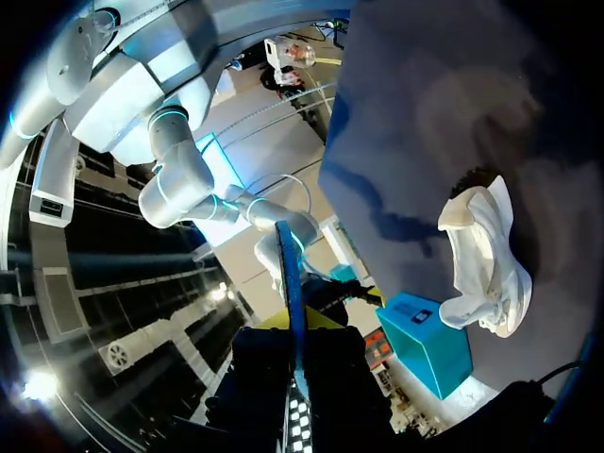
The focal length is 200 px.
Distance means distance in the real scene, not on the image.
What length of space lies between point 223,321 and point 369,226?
257.33 inches

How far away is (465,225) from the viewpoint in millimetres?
170

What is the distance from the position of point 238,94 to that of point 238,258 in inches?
87.07

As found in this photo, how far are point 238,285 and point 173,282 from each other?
12.191 ft

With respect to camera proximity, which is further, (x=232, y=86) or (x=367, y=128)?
(x=232, y=86)

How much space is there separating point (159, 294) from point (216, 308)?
7.419 ft

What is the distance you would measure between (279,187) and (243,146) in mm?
710

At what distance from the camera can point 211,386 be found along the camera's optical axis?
12.395ft

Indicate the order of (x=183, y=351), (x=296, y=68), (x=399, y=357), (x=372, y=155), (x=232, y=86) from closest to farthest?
(x=372, y=155)
(x=399, y=357)
(x=296, y=68)
(x=232, y=86)
(x=183, y=351)

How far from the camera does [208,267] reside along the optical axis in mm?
6011

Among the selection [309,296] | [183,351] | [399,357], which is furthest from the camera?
[183,351]

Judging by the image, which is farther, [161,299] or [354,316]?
[161,299]

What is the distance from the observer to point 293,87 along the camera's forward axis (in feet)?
6.51

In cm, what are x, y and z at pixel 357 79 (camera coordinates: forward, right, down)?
(32.0, 12.1, -32.1)

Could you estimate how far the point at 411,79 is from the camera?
20.9 cm

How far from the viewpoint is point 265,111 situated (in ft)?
7.40

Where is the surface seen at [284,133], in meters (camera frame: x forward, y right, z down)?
(2.291, -0.196, -1.228)

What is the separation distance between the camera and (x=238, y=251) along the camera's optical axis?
2.18 m

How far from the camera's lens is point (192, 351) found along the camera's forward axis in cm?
399.1

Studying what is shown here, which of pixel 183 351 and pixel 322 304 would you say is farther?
pixel 183 351

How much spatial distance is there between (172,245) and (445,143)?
254.78 inches

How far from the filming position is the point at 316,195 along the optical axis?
2261 millimetres

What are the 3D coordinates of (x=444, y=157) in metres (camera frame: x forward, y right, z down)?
(0.251, 0.238, -0.123)
